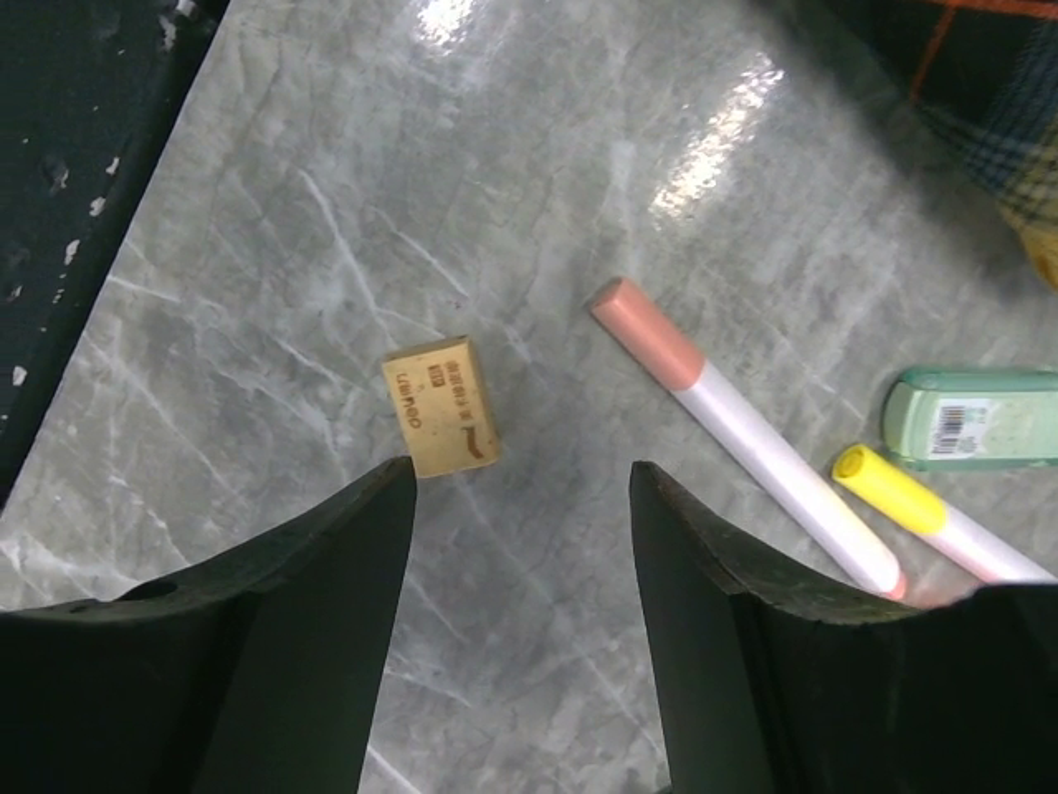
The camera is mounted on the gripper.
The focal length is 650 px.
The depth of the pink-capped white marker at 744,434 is 17.2 cm.
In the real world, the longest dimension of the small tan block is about 3.4 cm.
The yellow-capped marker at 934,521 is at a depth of 18.1 cm.
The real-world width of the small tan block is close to 2.3 cm.
